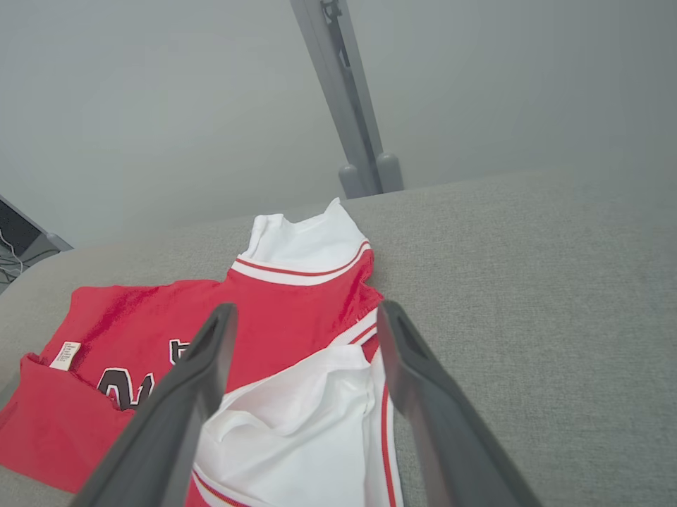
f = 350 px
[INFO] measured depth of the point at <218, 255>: 407mm.
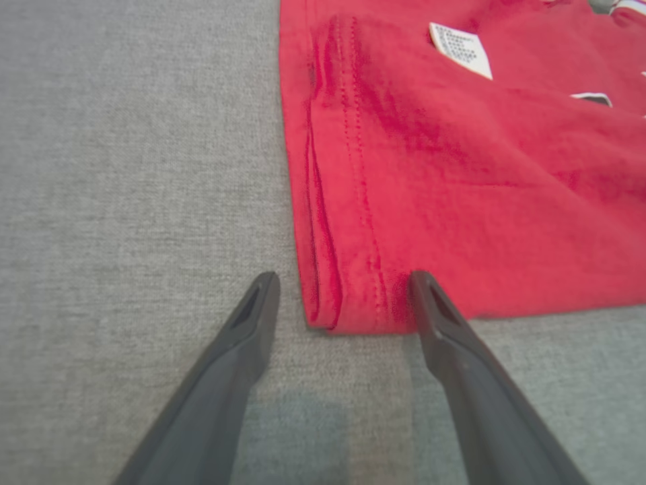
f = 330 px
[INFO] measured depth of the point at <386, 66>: 117mm.
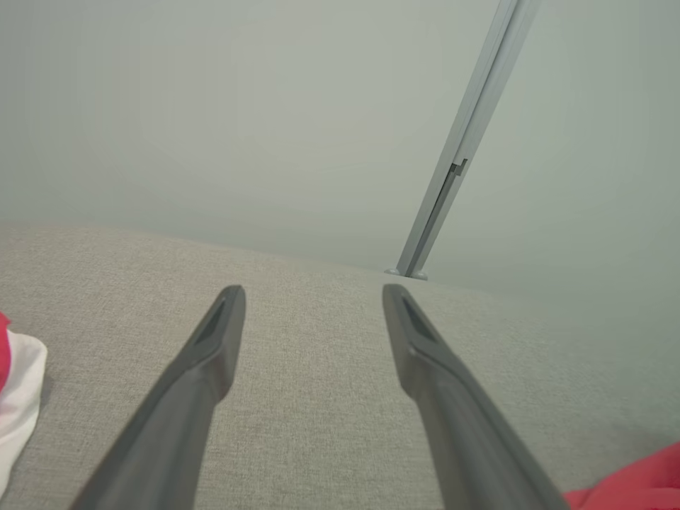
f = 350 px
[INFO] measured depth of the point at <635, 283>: 902mm.
